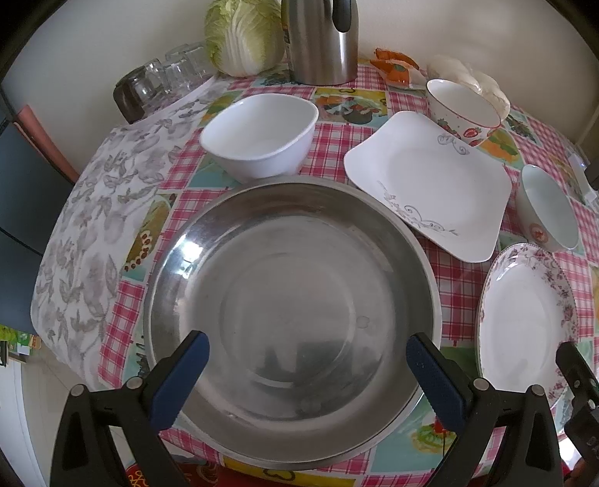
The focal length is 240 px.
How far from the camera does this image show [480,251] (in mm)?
164

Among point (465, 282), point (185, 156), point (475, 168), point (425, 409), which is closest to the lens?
point (425, 409)

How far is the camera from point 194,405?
141mm

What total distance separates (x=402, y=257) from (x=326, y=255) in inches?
2.58

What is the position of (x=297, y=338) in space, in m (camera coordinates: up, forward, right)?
(-0.075, 0.178, -0.002)

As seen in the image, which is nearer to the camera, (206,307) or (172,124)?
(206,307)

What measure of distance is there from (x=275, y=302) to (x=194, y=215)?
109 mm

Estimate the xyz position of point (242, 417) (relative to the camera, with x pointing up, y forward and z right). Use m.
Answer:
(-0.137, 0.148, -0.047)

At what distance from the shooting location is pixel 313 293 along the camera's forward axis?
193 mm

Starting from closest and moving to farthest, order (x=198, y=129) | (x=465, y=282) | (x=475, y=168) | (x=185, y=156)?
1. (x=465, y=282)
2. (x=475, y=168)
3. (x=185, y=156)
4. (x=198, y=129)

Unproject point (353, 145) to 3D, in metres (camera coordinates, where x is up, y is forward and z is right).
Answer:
(0.119, 0.266, 0.064)

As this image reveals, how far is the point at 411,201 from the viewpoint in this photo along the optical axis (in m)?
0.218

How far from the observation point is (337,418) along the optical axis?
0.467 feet

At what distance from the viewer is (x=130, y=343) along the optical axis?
18.7 centimetres

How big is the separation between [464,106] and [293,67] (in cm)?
28.9

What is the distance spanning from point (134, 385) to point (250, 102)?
0.915ft

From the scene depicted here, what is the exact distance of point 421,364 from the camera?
8.1cm

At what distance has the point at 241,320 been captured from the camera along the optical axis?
0.621 ft

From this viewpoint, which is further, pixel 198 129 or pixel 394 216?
pixel 198 129

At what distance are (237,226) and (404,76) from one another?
0.363 metres

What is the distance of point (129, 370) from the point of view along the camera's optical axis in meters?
0.173

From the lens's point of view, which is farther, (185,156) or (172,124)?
(172,124)

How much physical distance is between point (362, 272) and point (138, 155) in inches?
15.70
